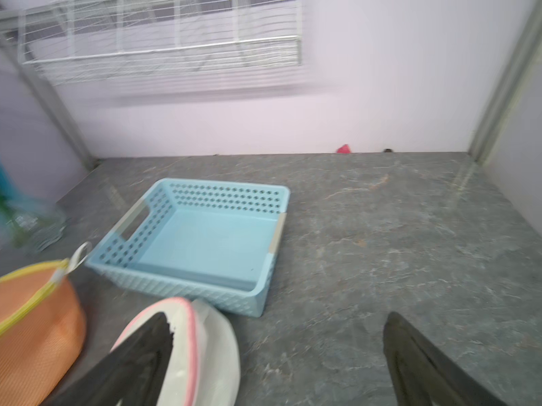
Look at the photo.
Are the jaws nearer the orange bag located at (16, 320) or the light blue perforated basket located at (192, 244)?

the orange bag

